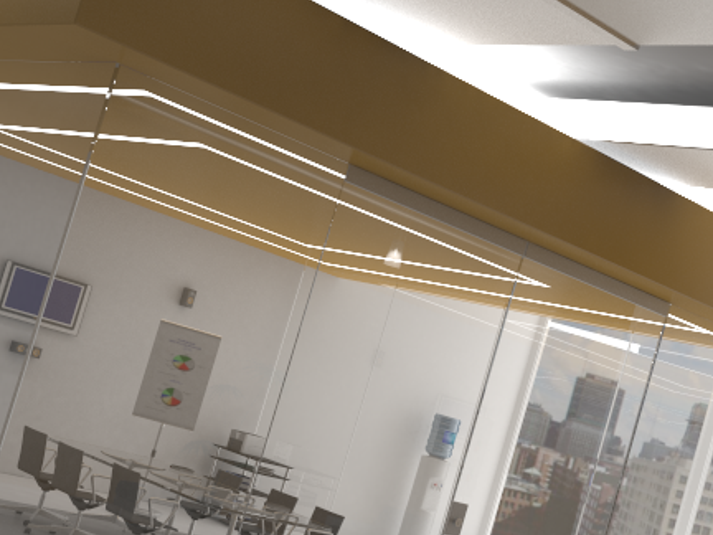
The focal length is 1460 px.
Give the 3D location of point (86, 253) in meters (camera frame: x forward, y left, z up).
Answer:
(8.58, 1.52, 0.07)

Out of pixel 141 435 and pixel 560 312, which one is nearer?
pixel 141 435

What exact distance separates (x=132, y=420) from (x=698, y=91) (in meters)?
4.35

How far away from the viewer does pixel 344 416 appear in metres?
9.81

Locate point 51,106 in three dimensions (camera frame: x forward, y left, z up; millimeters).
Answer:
(9043, 1786, 946)

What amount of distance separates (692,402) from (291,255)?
4.26 metres

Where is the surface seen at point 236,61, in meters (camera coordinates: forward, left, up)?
(8.46, 0.66, 1.15)

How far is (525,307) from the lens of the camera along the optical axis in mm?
10705

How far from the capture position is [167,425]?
900 centimetres

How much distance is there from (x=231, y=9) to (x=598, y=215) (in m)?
3.26

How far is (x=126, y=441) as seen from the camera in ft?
29.0

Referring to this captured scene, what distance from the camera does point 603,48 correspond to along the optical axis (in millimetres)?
9640

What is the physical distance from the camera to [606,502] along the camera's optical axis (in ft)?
37.6

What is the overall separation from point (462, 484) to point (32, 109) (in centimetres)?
391

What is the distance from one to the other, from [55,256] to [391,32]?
2.53 meters

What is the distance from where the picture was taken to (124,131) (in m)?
8.64

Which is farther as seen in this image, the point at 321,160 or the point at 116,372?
the point at 321,160

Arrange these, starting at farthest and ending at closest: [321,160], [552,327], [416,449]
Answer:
[552,327] > [416,449] > [321,160]

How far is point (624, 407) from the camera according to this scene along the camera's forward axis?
37.7 ft

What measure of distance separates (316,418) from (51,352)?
1917mm

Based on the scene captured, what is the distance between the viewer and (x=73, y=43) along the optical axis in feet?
27.7

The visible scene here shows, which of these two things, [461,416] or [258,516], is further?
[461,416]

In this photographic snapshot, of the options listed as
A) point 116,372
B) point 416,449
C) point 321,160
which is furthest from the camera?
point 416,449
